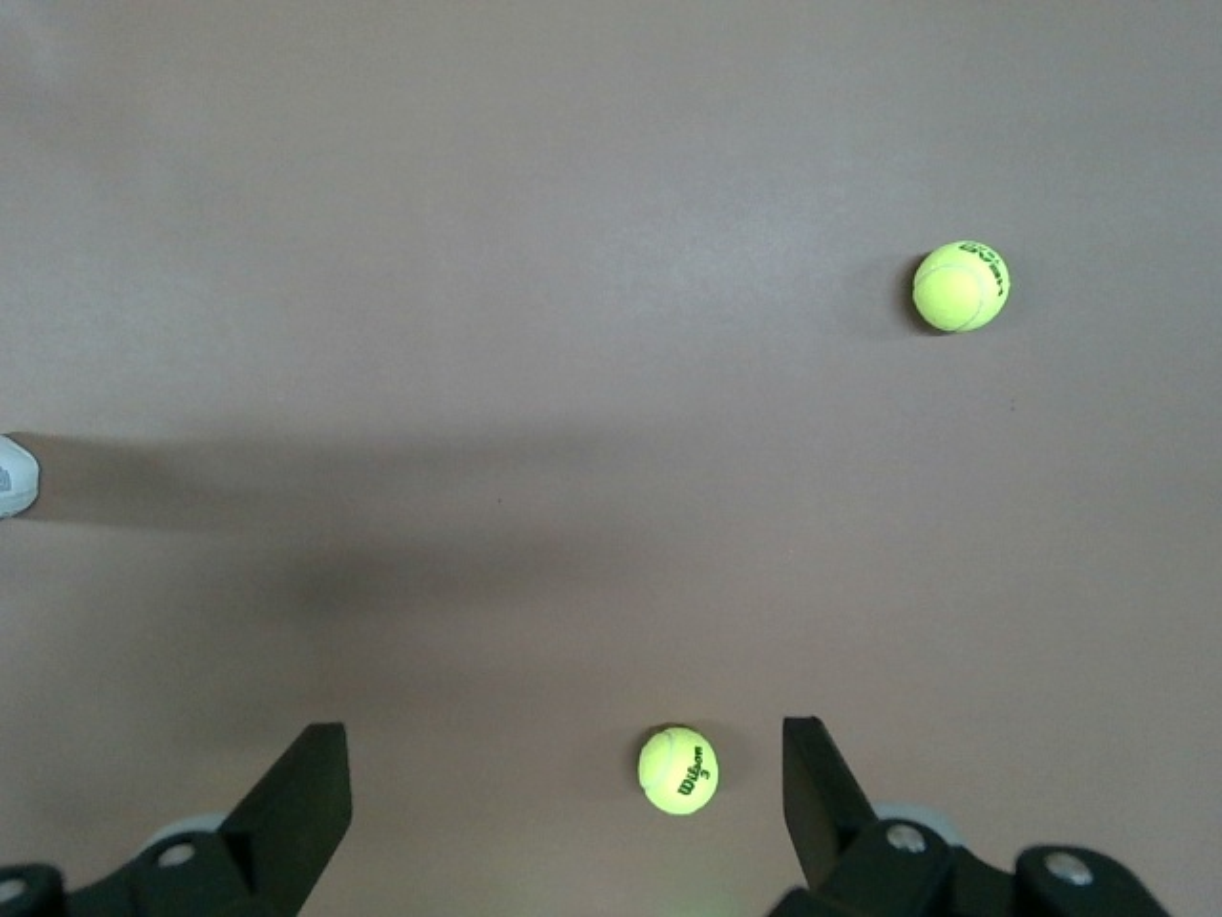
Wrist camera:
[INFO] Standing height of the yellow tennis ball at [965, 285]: 6.1 cm.
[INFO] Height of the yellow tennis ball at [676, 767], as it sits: 5.6 cm.
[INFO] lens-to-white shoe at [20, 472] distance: 59.2 cm.
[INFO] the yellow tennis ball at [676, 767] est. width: 6.6 cm.
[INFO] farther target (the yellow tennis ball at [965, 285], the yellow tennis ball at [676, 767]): The yellow tennis ball at [676, 767].
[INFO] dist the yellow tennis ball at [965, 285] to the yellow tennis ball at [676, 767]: 43.7 cm.
